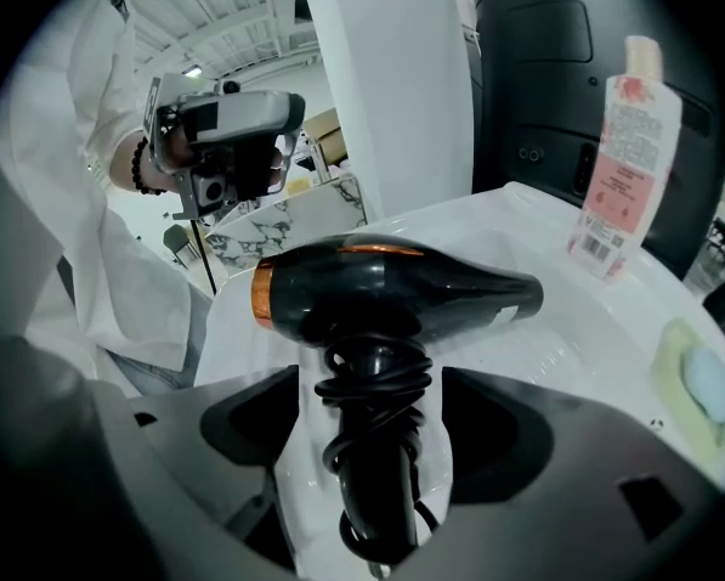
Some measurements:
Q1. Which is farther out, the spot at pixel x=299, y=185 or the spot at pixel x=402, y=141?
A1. The spot at pixel x=299, y=185.

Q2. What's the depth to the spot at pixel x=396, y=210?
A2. 14.4 in.

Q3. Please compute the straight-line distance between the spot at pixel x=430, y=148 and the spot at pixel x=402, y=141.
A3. 2.5 in.

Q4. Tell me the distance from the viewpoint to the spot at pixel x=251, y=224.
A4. 17.2 in.

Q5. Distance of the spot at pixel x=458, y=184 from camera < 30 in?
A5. Yes.

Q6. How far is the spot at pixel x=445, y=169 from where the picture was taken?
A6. 12.7 in.

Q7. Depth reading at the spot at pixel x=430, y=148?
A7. 11.4 in.

